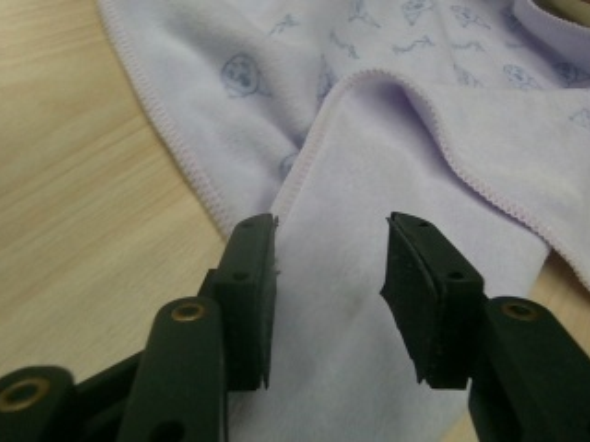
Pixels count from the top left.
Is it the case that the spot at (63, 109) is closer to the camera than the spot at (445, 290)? no
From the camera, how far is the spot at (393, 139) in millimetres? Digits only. 183
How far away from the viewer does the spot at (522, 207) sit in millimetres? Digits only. 185
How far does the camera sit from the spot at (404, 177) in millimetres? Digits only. 173
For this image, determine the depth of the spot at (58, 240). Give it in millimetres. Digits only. 119
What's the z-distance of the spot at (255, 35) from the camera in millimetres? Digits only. 177
